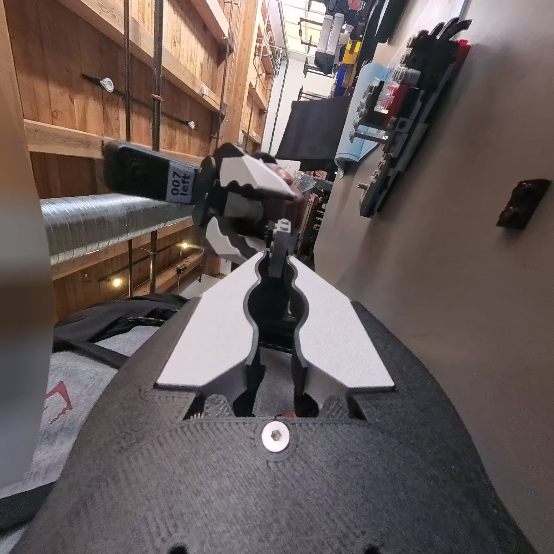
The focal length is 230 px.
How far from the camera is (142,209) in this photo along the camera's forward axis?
8.212 ft

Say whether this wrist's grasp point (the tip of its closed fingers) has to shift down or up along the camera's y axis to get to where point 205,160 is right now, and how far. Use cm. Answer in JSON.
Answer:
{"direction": "up", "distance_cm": 10.4}

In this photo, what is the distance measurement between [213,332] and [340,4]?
2027 millimetres

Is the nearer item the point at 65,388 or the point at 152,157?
the point at 65,388

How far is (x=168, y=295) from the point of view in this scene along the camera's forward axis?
14.63 inches

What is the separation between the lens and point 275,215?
24.2 cm

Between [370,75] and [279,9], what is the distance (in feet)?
23.450

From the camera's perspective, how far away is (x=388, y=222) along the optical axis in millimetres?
194

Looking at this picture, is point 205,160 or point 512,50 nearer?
point 512,50

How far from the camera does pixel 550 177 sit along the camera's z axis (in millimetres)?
75

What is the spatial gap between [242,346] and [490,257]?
9.9cm

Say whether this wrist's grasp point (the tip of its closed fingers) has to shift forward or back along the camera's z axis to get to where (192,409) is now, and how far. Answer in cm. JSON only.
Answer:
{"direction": "back", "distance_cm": 9.4}

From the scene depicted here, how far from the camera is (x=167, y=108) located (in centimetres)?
384.8

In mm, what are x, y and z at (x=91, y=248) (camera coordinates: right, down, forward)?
(-1598, -250, 2000)

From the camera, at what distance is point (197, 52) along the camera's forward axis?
421.5 cm

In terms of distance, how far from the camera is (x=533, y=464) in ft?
0.198

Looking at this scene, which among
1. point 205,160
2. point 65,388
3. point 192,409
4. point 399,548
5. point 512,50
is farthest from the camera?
point 205,160

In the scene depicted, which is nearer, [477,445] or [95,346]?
[477,445]

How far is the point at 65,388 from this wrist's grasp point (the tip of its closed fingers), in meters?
0.200

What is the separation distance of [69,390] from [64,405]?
1.3cm

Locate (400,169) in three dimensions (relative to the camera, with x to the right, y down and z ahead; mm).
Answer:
(96, -84, 182)

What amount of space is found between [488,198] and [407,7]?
414 mm

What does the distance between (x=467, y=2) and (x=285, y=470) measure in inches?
11.13

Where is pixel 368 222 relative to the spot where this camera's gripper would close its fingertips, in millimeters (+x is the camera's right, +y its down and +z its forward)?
(98, -43, 92)

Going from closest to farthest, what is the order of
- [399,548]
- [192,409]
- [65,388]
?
[399,548]
[192,409]
[65,388]

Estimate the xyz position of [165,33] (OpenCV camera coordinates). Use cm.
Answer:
(-162.6, -354.3, 338.0)

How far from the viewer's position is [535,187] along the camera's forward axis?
0.248 feet
